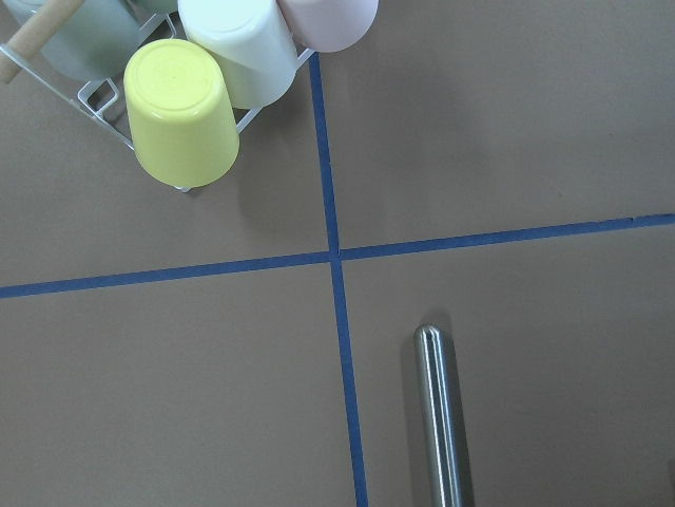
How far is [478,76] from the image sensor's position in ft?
1.465

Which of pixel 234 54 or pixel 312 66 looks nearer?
pixel 234 54

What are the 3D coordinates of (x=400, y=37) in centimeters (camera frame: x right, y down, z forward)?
(5.7, -20.1, 45.1)

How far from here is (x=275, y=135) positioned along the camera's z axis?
0.446m

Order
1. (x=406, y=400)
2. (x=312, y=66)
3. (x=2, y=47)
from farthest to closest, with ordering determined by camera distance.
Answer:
(x=312, y=66) > (x=406, y=400) > (x=2, y=47)

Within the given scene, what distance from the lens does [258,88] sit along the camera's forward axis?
1.120ft

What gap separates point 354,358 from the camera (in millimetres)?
427

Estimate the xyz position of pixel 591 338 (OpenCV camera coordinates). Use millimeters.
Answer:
(219, 71, 424)

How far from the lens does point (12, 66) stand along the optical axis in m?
0.274

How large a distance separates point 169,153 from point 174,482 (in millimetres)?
282

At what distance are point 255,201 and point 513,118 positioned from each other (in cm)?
24.3

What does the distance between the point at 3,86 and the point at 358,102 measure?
33.1 cm

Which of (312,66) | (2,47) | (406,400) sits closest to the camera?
(2,47)

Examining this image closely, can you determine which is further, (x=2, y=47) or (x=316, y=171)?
(x=316, y=171)

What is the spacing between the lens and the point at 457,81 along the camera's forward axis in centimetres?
44.6

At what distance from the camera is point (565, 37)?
44.8 centimetres

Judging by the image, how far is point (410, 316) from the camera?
1.409 feet

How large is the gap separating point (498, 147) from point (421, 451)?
27.5 cm

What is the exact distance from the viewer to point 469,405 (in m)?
0.422

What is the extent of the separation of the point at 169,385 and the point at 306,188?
8.28 inches

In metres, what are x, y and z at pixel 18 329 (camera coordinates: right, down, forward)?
(-0.285, 0.065, 0.435)

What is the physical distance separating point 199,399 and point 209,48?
28.5 cm

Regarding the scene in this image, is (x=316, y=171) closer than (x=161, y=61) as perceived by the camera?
No
